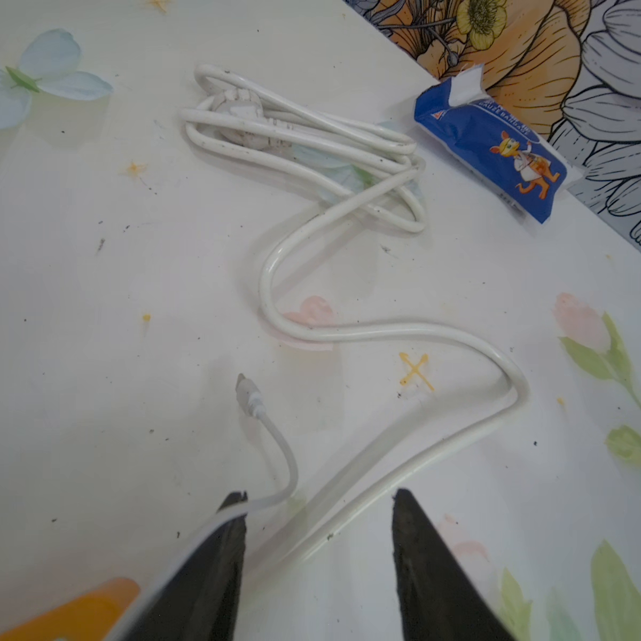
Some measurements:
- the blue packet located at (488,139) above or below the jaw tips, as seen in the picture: above
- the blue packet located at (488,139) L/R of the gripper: right
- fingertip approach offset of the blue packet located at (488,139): 0.263 metres
